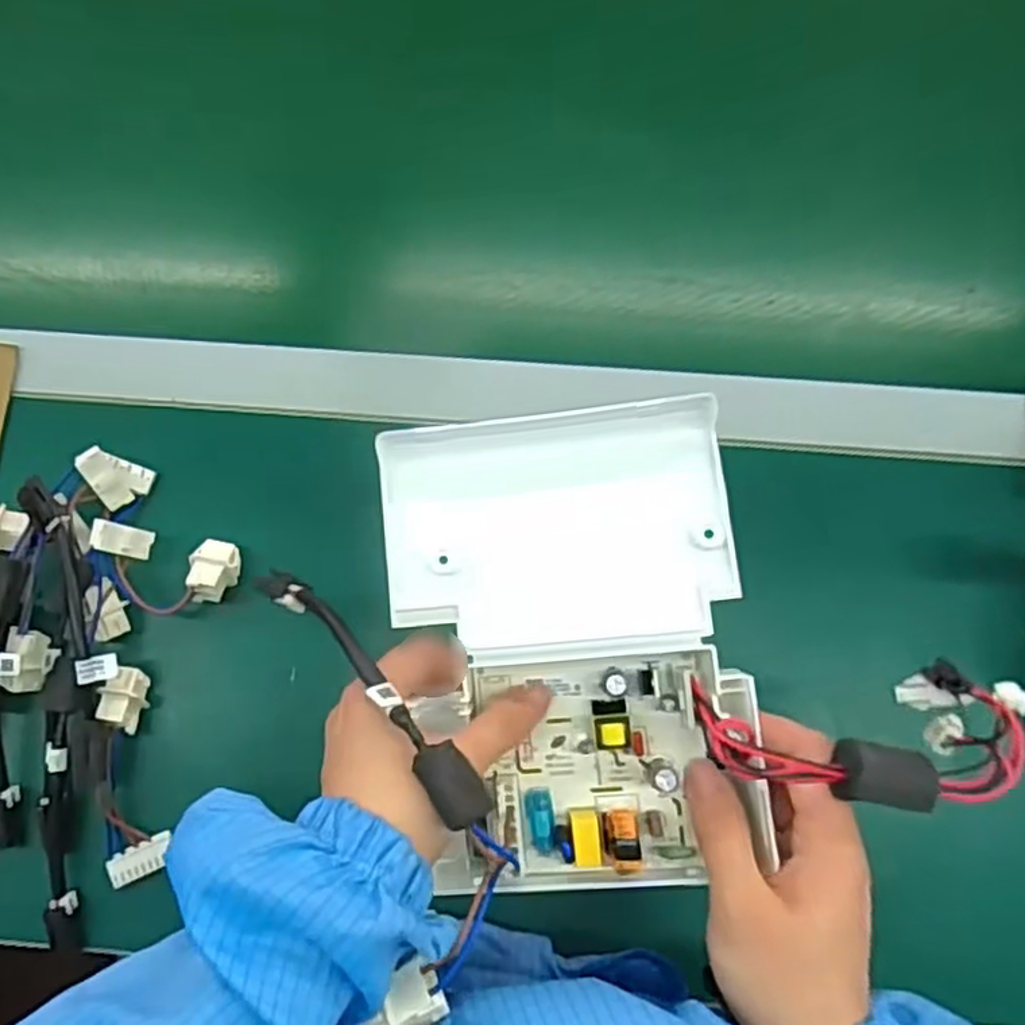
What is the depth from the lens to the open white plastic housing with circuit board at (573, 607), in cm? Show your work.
Edges: (576, 408), (576, 890)
Physical size parallel to the image plane ≈ 18.8 cm
Size in the image = 890 - 408 = 482 px
Focal length ≈ 860 px
Distance from the camera = focal length × physical size / size in the image = 860 × 18.8 / 482 = 33.5 cm
